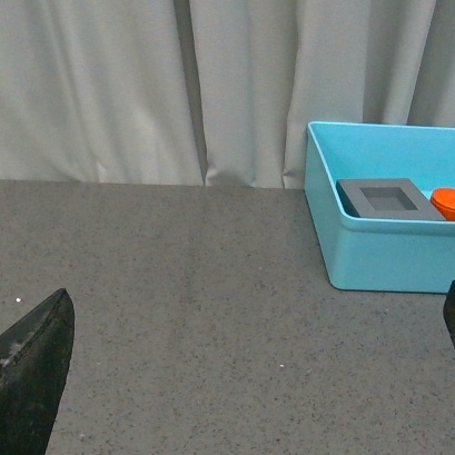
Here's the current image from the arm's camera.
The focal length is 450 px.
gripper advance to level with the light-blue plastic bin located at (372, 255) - 29.4cm
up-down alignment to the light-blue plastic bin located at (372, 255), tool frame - down: 19.2cm
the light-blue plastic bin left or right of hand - right
